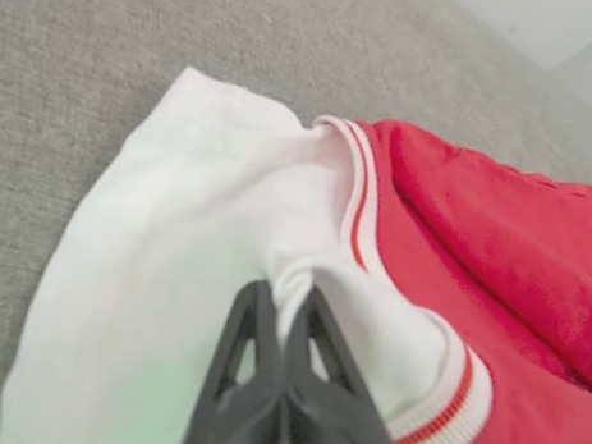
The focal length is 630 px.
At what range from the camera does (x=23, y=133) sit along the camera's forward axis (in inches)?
5.76

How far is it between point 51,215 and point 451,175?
0.154m

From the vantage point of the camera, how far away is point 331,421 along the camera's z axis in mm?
73

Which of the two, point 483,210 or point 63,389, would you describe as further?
point 483,210

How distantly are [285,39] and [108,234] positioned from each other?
4.71 inches

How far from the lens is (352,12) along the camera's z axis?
27.8 cm

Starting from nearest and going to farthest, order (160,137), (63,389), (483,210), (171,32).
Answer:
(63,389), (160,137), (171,32), (483,210)

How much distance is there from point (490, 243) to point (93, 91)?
14.9cm

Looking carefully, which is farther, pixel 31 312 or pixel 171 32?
pixel 171 32

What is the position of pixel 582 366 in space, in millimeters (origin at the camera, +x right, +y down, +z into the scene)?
(110, 56, 246)

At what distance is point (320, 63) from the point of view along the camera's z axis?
239 mm

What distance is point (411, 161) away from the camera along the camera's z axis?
22.7cm

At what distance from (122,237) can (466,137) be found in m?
0.204

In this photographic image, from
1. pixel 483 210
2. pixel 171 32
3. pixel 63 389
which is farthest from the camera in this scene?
pixel 483 210

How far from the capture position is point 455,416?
121 millimetres

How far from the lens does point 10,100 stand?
148 millimetres

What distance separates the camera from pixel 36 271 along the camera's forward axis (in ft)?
0.441

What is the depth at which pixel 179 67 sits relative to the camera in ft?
0.617

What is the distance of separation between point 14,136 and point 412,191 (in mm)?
135

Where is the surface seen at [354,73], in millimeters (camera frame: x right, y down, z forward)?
(24, -60, 254)

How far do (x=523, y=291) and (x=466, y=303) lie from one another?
0.030 metres

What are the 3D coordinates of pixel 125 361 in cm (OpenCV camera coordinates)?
(-3.4, 2.8, 12.7)
